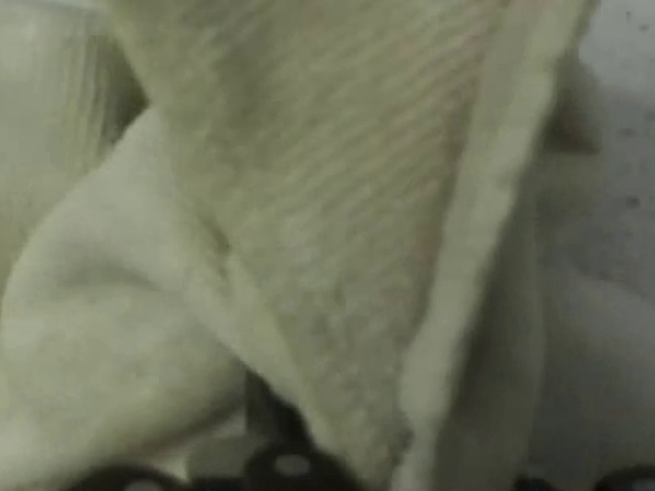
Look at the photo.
Compared with the spot at pixel [458, 25], the spot at pixel [652, 77] is farther from the lens by 7.5 centimetres.
Between the spot at pixel [611, 48] and the towel at [315, 45], the greater distance from the camera belongs to the spot at pixel [611, 48].
The distance from the camera to the spot at pixel [206, 31] is 13.8 centimetres.
A string stretched from the spot at pixel [611, 48] to the spot at pixel [388, 434] would measure 10.8 centimetres.
The 3D distance between the spot at pixel [206, 31] and the towel at [315, 45] comes to 1.4 centimetres.
